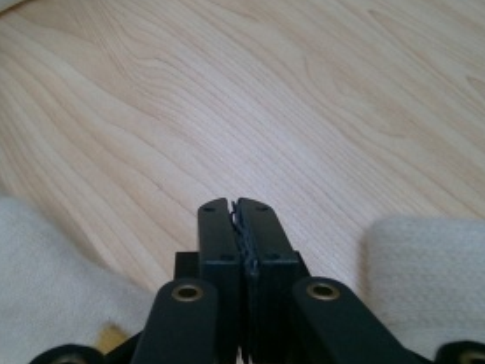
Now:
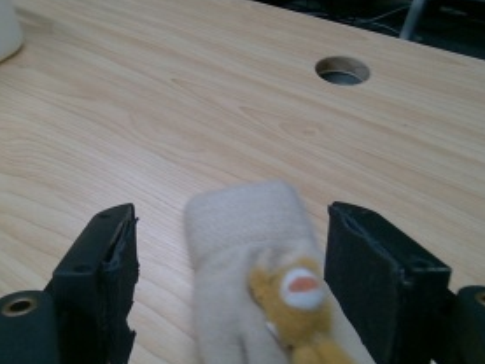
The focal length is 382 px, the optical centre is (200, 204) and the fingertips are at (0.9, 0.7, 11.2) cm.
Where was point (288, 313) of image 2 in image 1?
out of view
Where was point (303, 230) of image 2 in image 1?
out of view
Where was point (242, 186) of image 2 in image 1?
[473, 224]
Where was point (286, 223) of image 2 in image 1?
out of view
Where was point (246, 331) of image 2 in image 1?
out of view
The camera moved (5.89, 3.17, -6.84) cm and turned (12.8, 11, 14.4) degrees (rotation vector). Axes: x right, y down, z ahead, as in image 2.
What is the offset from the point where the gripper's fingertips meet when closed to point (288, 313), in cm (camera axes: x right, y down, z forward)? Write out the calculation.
Match in image 1: out of view, so can't triangulate
Depth ≈ 17.7 cm
Right of the camera = (x - centre x) × depth / focal length = (288 - 200) × 17.7 / 382 = 4.1 cm
Down from the camera = (y - centre y) × depth / focal length = (313 - 204) × 17.7 / 382 = 5.1 cm
From the fingertips = (right, down, depth) - fingertips = (4.1, 5.1, 17.7) - (0.9, 0.7, 11.2) = (3.2, 4.4, 6.5) cm
Is that point where the fingertips would close? no
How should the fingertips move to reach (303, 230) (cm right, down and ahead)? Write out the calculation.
Match in image 1: out of view, so can't triangulate
Depth ≈ 22.4 cm
Right of the camera = (x - centre x) × depth / focal length = (303 - 200) × 22.4 / 382 = 6.0 cm
Down from the camera = (y - centre y) × depth / focal length = (230 - 204) × 22.4 / 382 = 1.5 cm
From the fingertips = (right, down, depth) - fingertips = (6.0, 1.5, 22.4) - (0.9, 0.7, 11.2) = (5.1, 0.8, 11.2) cm
Is that point where the fingertips would close? no
